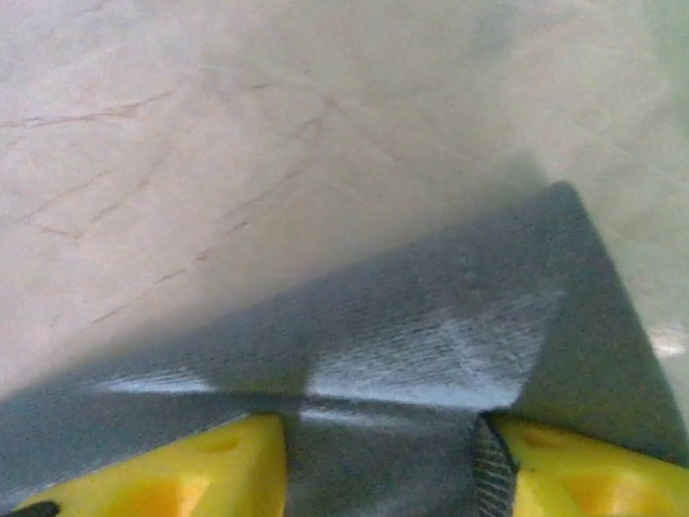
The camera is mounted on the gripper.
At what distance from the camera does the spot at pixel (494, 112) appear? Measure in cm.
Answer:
About 7.3 cm
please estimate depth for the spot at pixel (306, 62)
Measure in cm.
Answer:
About 7.3 cm
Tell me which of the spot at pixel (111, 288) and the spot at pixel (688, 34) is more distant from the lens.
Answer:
The spot at pixel (111, 288)
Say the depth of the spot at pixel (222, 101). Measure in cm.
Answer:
About 7.6 cm
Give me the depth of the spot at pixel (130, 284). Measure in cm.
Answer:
About 8.8 cm
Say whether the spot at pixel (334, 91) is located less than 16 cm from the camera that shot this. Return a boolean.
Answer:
True
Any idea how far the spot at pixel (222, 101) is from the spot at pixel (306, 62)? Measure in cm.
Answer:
About 1.3 cm
